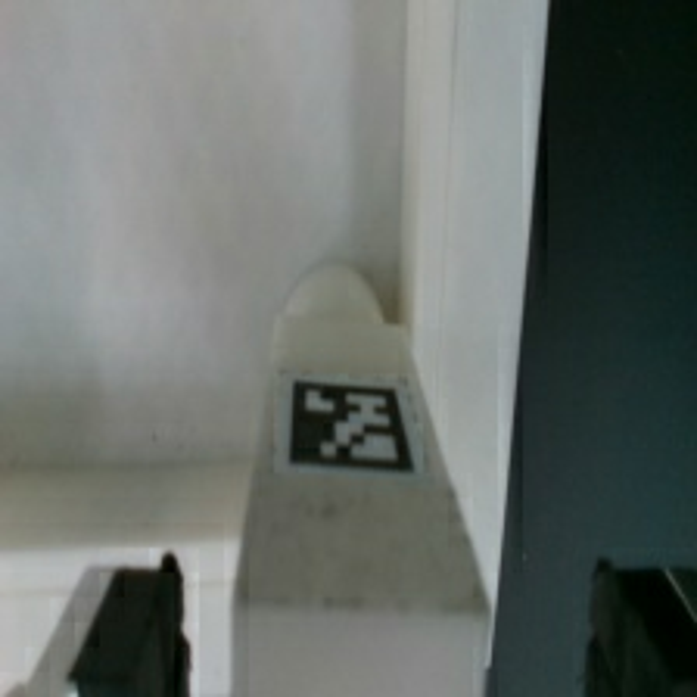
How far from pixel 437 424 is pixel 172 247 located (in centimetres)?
7.9

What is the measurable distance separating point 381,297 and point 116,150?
0.076m

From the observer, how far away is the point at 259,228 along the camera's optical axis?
0.459ft

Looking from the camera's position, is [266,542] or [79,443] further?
[79,443]

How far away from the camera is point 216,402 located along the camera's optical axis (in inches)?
5.84

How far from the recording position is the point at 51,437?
14.7 cm

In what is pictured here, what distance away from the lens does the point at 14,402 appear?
144 mm

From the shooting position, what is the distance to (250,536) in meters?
0.070

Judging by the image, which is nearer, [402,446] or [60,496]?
[402,446]

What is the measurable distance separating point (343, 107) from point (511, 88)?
0.046 meters

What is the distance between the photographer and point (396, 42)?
13.3cm

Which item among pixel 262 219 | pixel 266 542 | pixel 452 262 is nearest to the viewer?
pixel 266 542

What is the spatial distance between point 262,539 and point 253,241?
0.080m

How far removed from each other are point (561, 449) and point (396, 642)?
11.9 cm

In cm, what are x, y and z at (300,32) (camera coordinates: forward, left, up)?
(13.1, 1.4, 4.7)

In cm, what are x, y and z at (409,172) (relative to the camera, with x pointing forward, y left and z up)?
(12.8, -1.5, 2.5)

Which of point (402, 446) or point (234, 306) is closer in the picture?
point (402, 446)

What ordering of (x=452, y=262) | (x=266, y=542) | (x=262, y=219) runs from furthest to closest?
(x=262, y=219), (x=452, y=262), (x=266, y=542)

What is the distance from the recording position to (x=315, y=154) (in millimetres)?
137

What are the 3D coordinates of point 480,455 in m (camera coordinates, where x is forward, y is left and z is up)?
(0.128, -0.033, -0.017)

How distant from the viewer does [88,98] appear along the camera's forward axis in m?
0.130

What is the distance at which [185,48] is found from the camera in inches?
5.11

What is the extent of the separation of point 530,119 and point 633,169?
56mm
